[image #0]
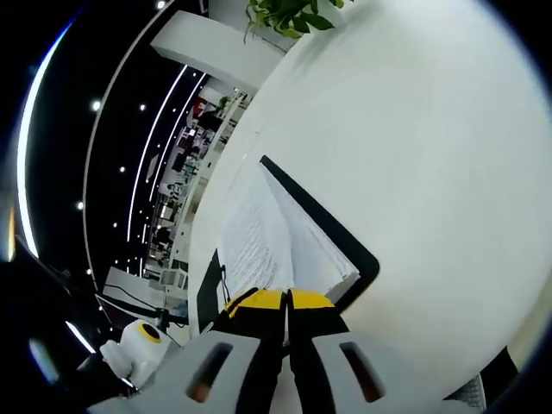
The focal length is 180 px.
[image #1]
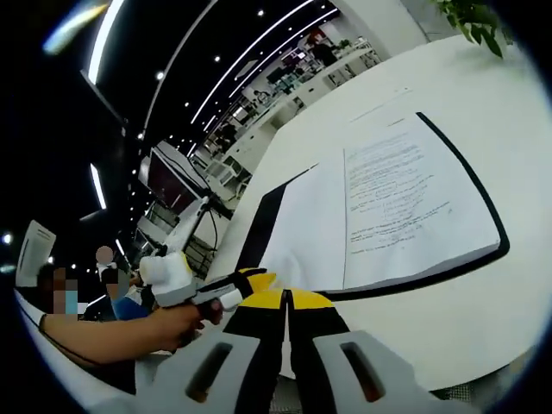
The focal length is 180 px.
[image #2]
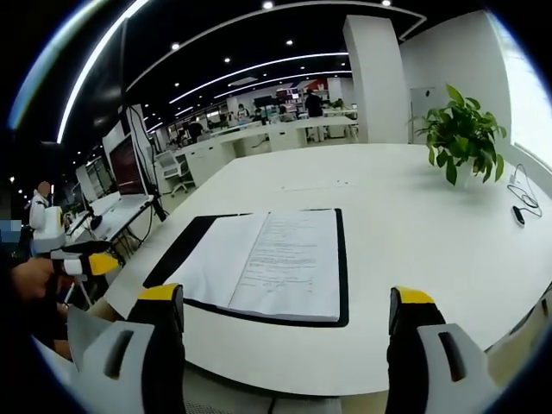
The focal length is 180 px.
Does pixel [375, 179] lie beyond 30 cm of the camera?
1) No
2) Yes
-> 2
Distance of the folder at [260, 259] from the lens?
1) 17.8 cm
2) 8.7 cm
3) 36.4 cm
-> 3
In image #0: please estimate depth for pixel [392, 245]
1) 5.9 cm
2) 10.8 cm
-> 2
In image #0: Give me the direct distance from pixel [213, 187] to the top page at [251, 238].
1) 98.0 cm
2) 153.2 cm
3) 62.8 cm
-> 3
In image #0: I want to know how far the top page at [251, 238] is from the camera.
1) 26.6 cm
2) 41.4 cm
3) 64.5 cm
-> 1
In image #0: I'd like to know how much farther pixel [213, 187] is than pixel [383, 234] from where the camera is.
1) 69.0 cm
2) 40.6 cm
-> 1
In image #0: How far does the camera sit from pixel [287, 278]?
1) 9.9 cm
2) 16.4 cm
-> 2
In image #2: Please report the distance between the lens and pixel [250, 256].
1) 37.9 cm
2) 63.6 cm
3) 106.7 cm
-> 1
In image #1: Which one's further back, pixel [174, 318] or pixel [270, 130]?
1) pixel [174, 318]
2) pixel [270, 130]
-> 2
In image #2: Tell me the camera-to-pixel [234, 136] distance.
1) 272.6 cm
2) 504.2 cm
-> 1
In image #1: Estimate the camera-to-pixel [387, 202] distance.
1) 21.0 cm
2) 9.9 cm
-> 1
